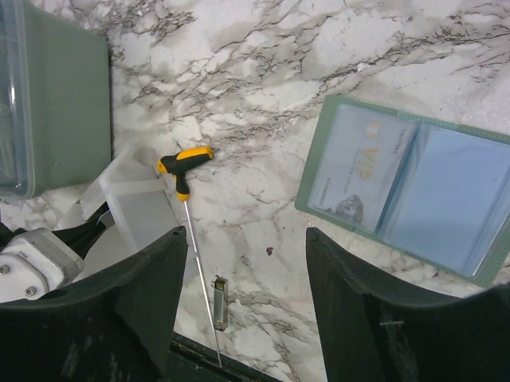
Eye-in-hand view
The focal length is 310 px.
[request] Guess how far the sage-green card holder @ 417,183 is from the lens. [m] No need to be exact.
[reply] 0.24
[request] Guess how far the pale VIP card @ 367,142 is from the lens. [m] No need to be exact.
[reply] 0.25
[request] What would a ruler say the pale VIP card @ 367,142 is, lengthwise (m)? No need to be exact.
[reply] 0.09
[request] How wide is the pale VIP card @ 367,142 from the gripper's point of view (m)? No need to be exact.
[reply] 0.06
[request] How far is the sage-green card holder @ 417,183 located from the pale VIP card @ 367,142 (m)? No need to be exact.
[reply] 0.05
